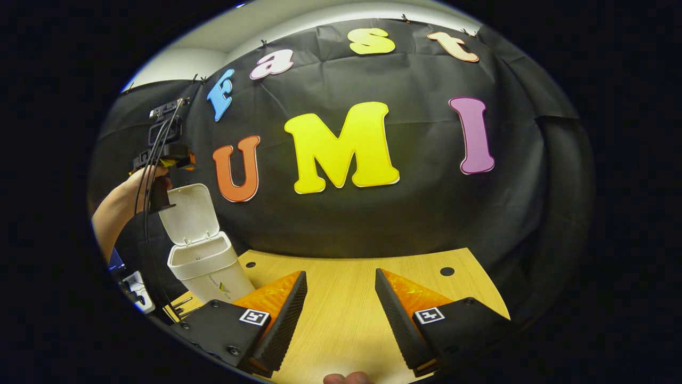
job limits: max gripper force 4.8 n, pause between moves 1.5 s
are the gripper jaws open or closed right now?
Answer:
they're open
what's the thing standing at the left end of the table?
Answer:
it's a small white bin with its lid flipped up.
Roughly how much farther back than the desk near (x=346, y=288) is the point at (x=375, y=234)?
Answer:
104 mm.
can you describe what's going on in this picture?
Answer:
a fisheye view looks past two black and orange gripper jaws at a light wooden table with a white bin on it, its lid open. behind it hangs a black cloth with colourful letters spelling "fast umi". on the left, a hand is holding up another device with cables.
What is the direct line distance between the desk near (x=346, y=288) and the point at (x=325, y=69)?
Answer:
942 mm.
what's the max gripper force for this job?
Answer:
the max gripper force is 4.8 n.
